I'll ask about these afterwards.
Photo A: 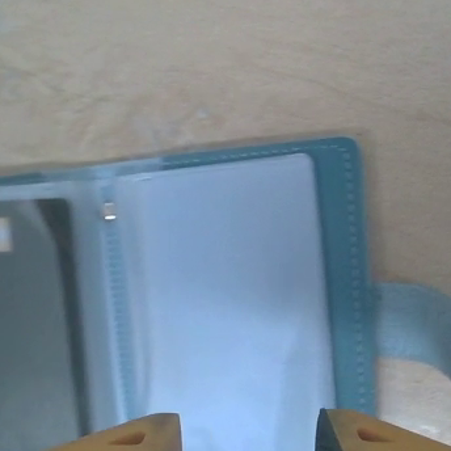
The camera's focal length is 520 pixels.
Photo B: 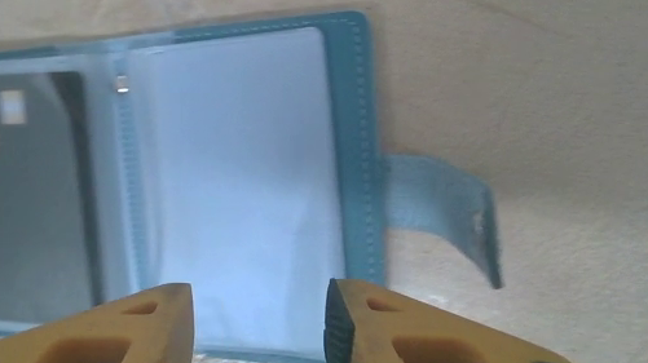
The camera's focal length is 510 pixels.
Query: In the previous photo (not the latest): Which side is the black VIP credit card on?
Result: left
